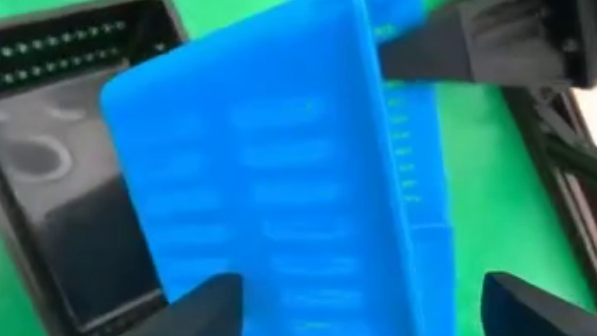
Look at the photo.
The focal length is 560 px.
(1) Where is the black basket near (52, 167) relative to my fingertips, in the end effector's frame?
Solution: The TCP reaches the black basket near (52, 167) after a tool-frame translation of 0.147 metres to the left, 0.025 metres down and 0.182 metres forward.
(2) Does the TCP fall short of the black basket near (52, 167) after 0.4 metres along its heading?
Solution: No.
